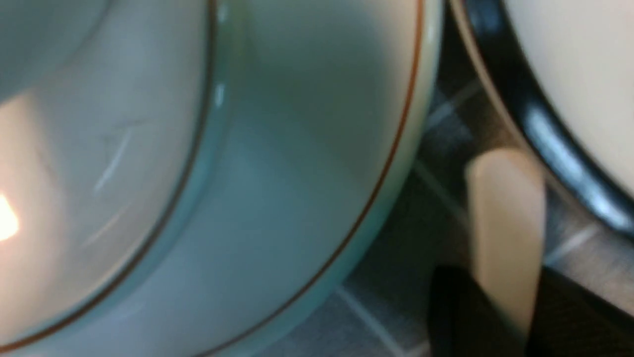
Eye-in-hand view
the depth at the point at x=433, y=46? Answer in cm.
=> 8.9
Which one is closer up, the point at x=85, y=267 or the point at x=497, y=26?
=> point at x=497, y=26
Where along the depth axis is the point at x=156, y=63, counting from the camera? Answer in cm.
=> 10.5
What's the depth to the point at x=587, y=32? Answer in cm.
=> 9.6
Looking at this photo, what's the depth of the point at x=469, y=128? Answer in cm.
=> 10.9
